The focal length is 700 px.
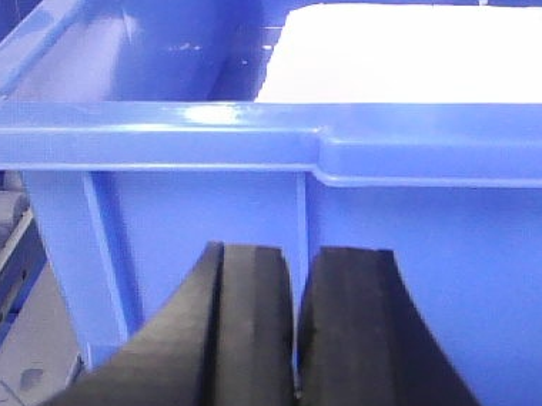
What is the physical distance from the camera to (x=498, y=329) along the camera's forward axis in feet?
0.85

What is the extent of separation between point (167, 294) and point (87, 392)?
0.19m

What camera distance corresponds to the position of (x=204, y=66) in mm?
529

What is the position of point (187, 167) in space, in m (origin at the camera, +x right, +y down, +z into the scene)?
(-0.024, -0.010, 0.204)

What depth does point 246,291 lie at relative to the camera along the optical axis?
0.10 meters

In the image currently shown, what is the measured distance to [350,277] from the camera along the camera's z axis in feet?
0.34

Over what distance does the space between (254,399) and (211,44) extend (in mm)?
502

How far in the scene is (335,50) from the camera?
17.57 inches

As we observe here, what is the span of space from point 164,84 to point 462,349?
0.23 metres

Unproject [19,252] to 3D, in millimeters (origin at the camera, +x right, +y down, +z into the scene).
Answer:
(-156, 30, 445)

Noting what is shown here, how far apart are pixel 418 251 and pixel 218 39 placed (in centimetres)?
39.2

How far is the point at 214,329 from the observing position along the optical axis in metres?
0.09

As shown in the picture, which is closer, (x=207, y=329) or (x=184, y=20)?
(x=207, y=329)

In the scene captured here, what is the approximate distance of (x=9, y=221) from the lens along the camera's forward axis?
0.46 meters

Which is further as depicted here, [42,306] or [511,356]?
[42,306]

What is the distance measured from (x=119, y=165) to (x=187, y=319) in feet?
0.41

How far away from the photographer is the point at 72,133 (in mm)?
201

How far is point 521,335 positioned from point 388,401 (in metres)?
0.20

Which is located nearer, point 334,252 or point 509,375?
point 334,252

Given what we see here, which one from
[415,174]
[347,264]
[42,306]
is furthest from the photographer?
[42,306]

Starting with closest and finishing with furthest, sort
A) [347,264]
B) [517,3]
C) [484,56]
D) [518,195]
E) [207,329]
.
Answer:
1. [207,329]
2. [347,264]
3. [518,195]
4. [484,56]
5. [517,3]

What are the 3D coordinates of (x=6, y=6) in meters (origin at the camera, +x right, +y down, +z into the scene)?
(-0.198, -0.147, 0.521)

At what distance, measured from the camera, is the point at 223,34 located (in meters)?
0.60
